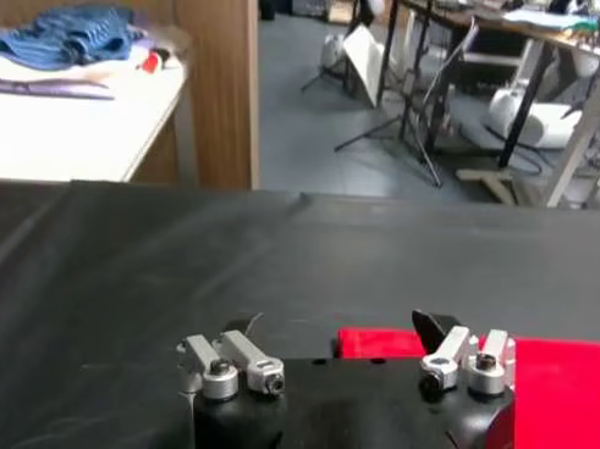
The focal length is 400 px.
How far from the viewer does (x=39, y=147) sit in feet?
1.552

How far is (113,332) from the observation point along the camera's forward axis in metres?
0.268

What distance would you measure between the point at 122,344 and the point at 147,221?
5.15 inches

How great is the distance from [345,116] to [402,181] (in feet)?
2.850

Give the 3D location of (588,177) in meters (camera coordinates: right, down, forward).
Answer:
(1.675, -0.273, 2.212)

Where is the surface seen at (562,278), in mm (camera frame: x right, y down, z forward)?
(233, 48, 340)

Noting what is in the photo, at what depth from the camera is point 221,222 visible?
1.212 ft

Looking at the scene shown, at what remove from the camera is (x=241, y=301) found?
29.6 cm

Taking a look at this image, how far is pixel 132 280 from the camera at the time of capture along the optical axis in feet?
1.003

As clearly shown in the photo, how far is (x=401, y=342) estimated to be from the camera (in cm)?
26.1

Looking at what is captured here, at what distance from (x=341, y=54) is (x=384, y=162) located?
5.014 ft

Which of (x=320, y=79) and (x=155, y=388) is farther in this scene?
(x=320, y=79)

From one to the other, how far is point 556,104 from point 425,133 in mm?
1004

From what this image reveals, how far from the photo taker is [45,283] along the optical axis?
29.7 centimetres

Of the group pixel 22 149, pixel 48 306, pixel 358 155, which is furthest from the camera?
pixel 358 155

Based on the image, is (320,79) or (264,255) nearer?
(264,255)

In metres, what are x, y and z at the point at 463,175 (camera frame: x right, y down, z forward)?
(0.899, -0.271, 2.144)

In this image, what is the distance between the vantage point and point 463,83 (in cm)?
353.5

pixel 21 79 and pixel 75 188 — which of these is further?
pixel 21 79

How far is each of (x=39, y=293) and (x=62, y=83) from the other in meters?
0.407

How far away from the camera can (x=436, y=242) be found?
36.8 centimetres

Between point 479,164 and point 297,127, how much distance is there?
1.116 meters

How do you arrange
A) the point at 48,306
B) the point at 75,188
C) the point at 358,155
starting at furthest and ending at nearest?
the point at 358,155, the point at 75,188, the point at 48,306
